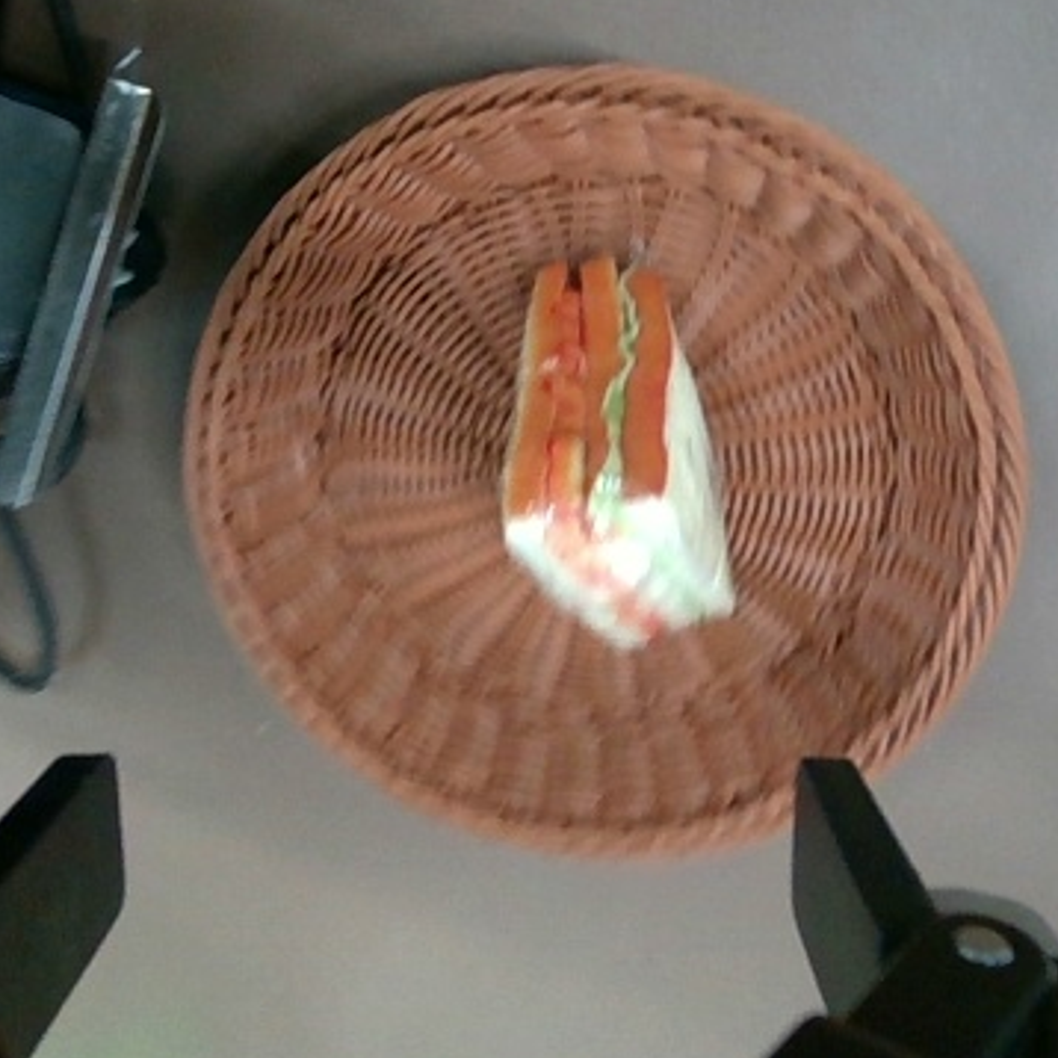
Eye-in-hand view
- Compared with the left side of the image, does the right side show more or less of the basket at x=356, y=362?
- less
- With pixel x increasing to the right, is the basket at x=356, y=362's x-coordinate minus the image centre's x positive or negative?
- negative
